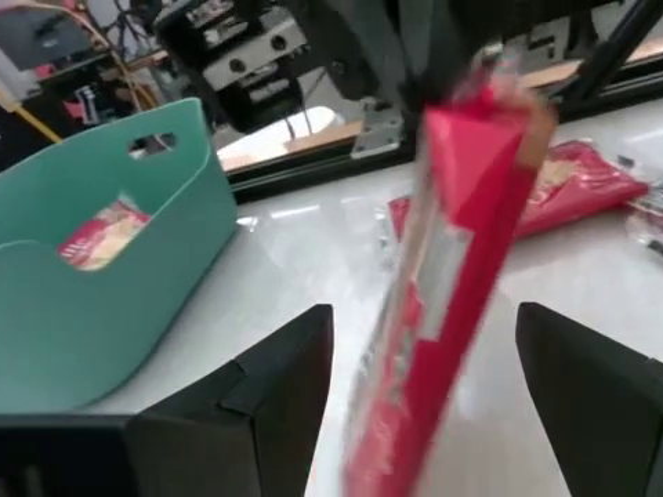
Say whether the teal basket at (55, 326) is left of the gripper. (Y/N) Y
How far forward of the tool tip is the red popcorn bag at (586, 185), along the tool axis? Approximately 19 cm
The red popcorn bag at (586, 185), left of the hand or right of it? Right
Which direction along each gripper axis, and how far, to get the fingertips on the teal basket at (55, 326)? Left by 20 cm, down by 7 cm and forward by 12 cm
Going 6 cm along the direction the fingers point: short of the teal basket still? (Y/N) Y
